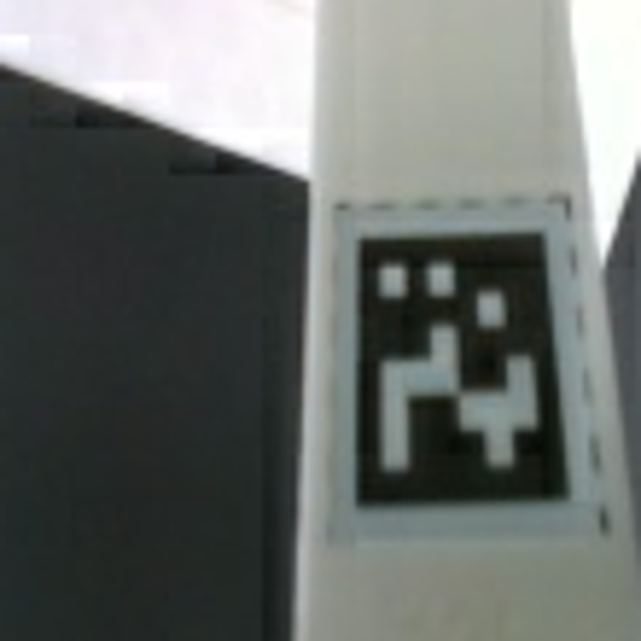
Question: How far away does the spot at (x=270, y=370) sit from the point where this was shot?
Answer: 243 millimeters

Question: What's the range from the camera to the spot at (x=26, y=562)?
Answer: 272 millimeters

Question: The spot at (x=131, y=32) — depth?
Answer: 177 millimeters

